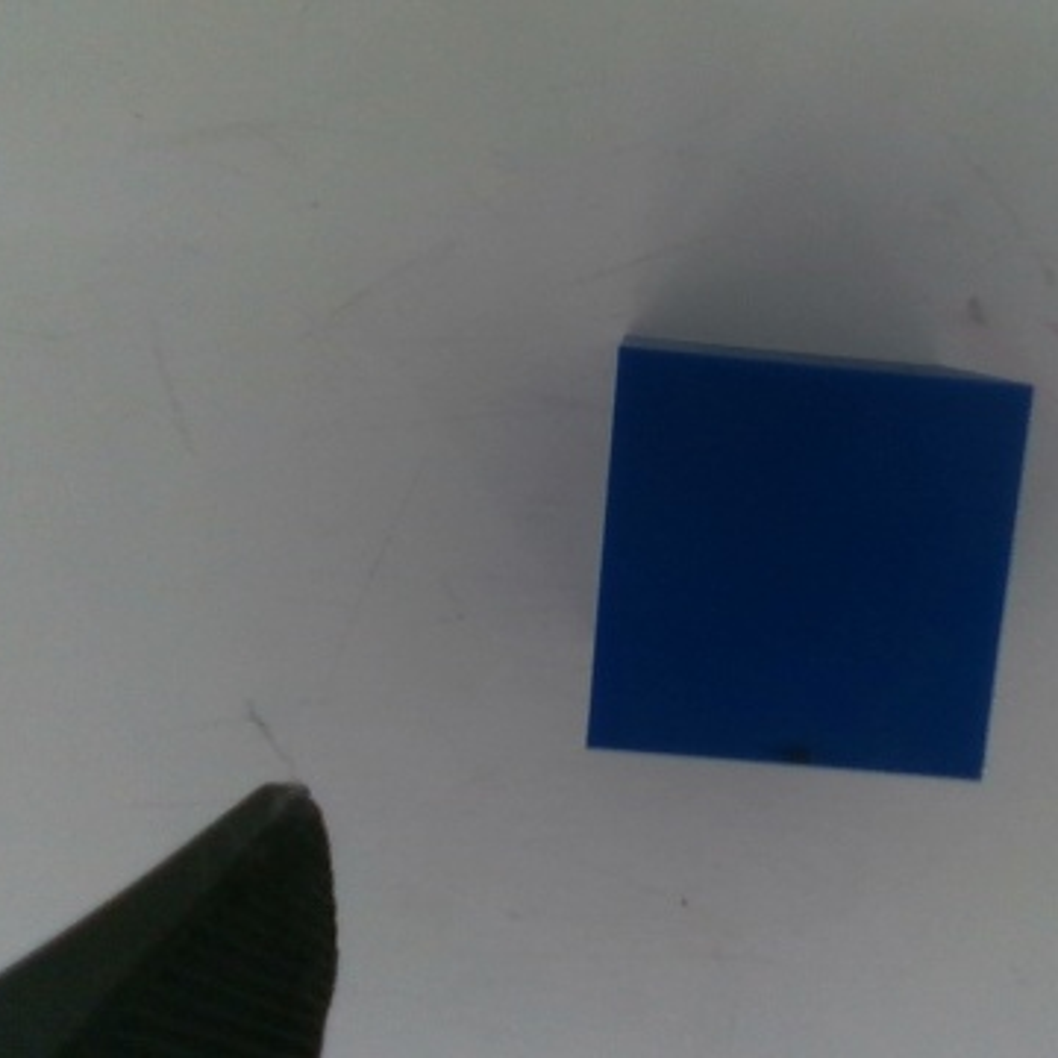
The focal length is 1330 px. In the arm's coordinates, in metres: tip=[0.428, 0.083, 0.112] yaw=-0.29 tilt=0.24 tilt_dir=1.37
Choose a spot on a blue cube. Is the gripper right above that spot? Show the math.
Blue cube: pixel (809, 559)
Going straight down, the gripper lands at: (726, 726)
Gap right in the picture ≈ 0.010 m
Gap up in the picture ≈ 0.021 m
Picture right, in the arm's axes = (cos(yaw), sin(yaw)) = (cos(-0.29), sin(-0.29)) = (0.958, -0.286)
Picture up, in the arm's axes = (-sin(yaw), cos(yaw)) = (0.286, 0.958)
Move = gap right * picture right + gap up * picture up = 0.010 * (0.958, -0.286) + 0.021 * (0.286, 0.958) = (0.016, 0.017) m
Goal = tip + move = (0.428, 0.083) + (0.016, 0.017) = (0.444, 0.100) m
Distance to move = sqrt(0.016^2 + 0.017^2) = 0.023 m
Lined up (within 0.02 m)? 0.023 >= 0.02, so no
